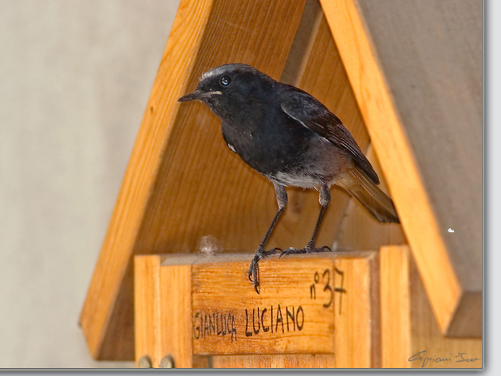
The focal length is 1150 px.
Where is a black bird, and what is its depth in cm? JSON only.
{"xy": [289, 144], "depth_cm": 60.9}
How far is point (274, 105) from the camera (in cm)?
61.0
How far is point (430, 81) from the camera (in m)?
0.54
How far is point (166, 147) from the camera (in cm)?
64.0
